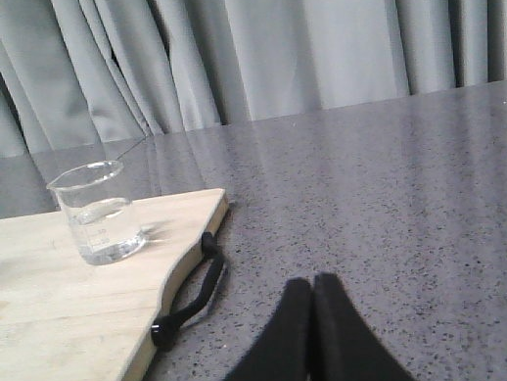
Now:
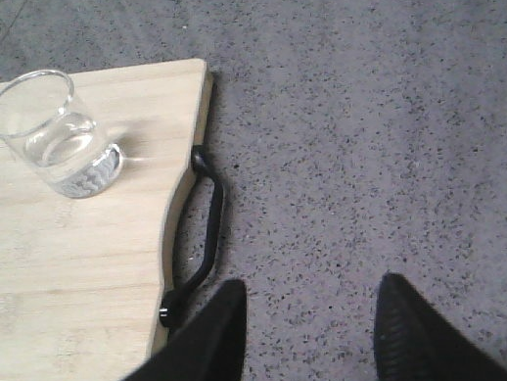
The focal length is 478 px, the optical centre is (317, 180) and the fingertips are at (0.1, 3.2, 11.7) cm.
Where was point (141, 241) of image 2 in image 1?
[146, 283]
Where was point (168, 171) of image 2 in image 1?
[180, 245]
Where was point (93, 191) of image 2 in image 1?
[114, 260]
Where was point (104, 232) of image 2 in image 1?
[116, 281]
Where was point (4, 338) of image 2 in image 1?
[8, 349]
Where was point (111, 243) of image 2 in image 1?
[120, 287]
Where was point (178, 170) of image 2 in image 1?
[189, 243]
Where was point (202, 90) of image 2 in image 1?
[218, 203]
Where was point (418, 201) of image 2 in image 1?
[390, 259]
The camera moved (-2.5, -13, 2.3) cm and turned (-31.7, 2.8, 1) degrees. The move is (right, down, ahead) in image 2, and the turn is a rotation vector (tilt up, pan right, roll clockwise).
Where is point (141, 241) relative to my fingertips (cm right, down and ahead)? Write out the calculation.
Match in image 1: (146, 283)
Lens distortion: small
Without the rotation = (146, 283) rotated by (31.7, -2.8, -1) degrees = (111, 13)
Shift in y = 13 - 241 = -228 px
Pixels from centre = 13 - 180 = -167 px
Depth = (focal length * move down - pixels from centre * move ahead) / shift = (478 * (-13) - (-167) * 2.3) / (-228) = (-6214 - (-384.1)) / (-228) = -5829.9 / (-228) = 25.6 cm
Right of the camera = (x - centre x) * depth / focal length = (141 - 317) * 25.6 / 478 = -9.4 cm
Down from the camera = (y - centre y) * depth / focal length = (241 - 180) * 25.6 / 478 = 3.3 cm
Offset = (right, down, depth) - fingertips = (-9.4, 3.3, 25.6) - (0.1, 3.2, 11.7) = (-9.5, 0.1, 13.9) cm
Between the fingers? no
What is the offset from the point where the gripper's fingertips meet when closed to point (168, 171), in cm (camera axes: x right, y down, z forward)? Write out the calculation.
Match in image 1: (180, 245)
Lens distortion: small
Without the rotation = (180, 245) rotated by (31.7, -2.8, -1) degrees = (140, -31)
Shift in y = -31 - 171 = -202 px
Pixels from centre = -31 - 180 = -211 px
Depth = (focal length * move down - pixels from centre * move ahead) / shift = (478 * (-13) - (-211) * 2.3) / (-202) = (-6214 - (-485.3)) / (-202) = -5728.7 / (-202) = 28.4 cm
Right of the camera = (x - centre x) * depth / focal length = (168 - 317) * 28.4 / 478 = -8.9 cm
Down from the camera = (y - centre y) * depth / focal length = (171 - 180) * 28.4 / 478 = -0.5 cm
Offset = (right, down, depth) - fingertips = (-8.9, -0.5, 28.4) - (0.1, 3.2, 11.7) = (-9.0, -3.7, 16.7) cm
Between the fingers? no
